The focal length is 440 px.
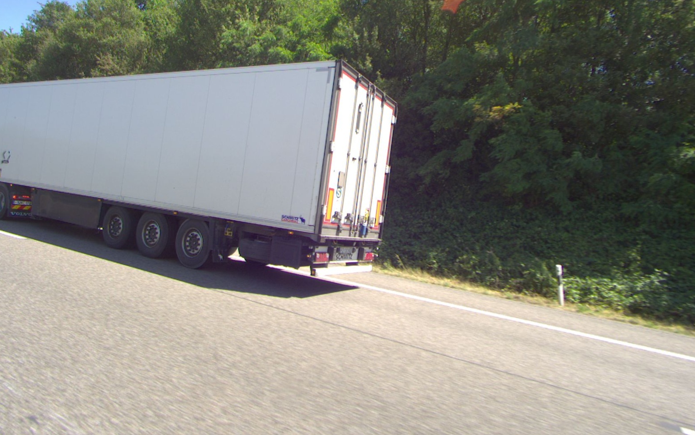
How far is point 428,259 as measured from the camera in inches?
569

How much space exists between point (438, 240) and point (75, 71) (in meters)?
31.2

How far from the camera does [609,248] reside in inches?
562

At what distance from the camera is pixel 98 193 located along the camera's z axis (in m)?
10.4

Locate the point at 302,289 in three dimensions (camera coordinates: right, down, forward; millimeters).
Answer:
(-858, 1323, 8347)

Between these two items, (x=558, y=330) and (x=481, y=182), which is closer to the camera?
(x=558, y=330)

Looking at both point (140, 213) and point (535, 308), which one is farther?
point (535, 308)

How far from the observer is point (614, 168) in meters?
15.8

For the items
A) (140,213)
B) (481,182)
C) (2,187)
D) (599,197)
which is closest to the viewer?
(140,213)

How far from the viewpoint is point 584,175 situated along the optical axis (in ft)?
51.7

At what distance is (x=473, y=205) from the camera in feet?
57.7

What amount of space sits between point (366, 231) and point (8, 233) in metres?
9.12

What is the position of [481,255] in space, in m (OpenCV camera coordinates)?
(4.29, 1.17, 14.37)

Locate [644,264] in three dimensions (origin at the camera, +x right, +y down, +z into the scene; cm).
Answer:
(856, 130, 1323)

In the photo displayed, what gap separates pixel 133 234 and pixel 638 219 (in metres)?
15.6

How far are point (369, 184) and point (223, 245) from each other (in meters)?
3.46

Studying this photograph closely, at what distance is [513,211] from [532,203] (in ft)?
7.14

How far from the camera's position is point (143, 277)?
737cm

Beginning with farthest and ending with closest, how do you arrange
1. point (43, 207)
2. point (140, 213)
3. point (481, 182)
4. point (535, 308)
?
point (481, 182), point (43, 207), point (535, 308), point (140, 213)

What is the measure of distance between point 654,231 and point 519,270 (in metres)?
4.68

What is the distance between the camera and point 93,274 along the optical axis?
7095 mm

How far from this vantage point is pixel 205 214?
860cm

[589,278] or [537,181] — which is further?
[537,181]
